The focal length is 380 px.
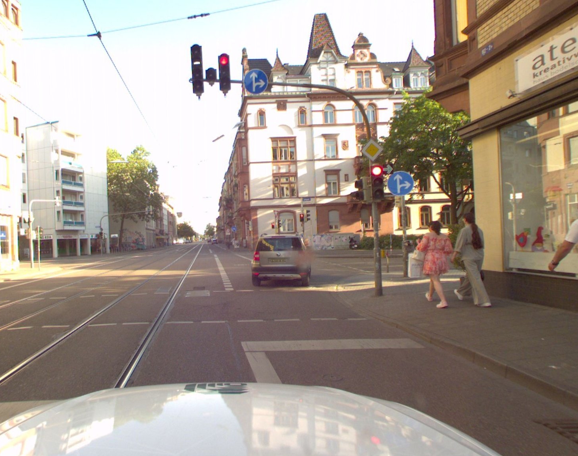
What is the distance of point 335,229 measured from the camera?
44365 millimetres

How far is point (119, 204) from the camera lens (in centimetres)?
6201

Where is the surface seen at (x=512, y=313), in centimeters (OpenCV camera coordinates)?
(347, 138, 702)

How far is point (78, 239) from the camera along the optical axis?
50864 mm

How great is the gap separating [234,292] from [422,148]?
25532 millimetres

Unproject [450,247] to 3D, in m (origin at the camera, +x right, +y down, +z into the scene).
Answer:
(3.00, 0.38, 8.21)

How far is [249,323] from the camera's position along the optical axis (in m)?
6.96

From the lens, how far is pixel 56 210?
4645cm

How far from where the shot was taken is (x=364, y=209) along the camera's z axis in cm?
4500

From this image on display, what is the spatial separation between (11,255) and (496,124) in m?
25.2

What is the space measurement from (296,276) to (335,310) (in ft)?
10.8

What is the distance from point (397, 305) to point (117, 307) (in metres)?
6.22

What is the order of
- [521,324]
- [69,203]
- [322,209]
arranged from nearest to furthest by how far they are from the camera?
[521,324] → [322,209] → [69,203]

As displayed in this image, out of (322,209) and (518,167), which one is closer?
(518,167)

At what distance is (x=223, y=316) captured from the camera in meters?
7.46

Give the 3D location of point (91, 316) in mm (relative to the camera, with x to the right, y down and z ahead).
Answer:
(-4033, 1803, 7162)

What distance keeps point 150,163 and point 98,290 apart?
6117 cm

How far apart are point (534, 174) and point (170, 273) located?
550 inches

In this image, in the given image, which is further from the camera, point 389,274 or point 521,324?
point 389,274

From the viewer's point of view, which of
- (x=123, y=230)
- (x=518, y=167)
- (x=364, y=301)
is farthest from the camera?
(x=123, y=230)

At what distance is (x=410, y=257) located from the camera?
27.3 feet

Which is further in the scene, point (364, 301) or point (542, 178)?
point (364, 301)

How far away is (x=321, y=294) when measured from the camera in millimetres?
10532
